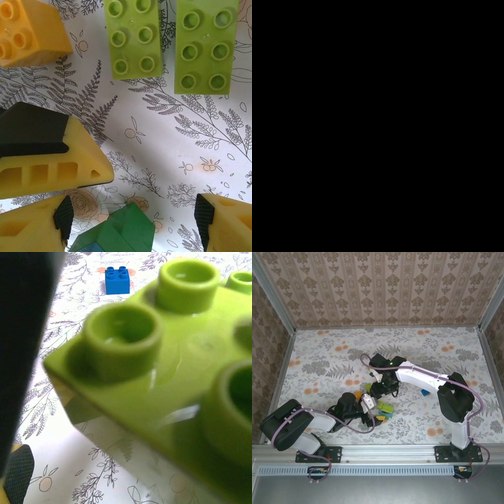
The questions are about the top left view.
- Needed: the hand-frame displacement taking the fingertips to the orange brick seen at (25, 31). Use a full sentence.
- Relative to the gripper's fingertips, the orange brick seen at (25, 31) is positioned 6.0 cm to the left, 7.1 cm up and 5.7 cm forward.
- Distance between end-effector fingertips and the dark green brick seen at (119, 233)? Use a full sentence.
- The dark green brick seen at (119, 233) is located 6.2 cm from the end effector's fingertips.
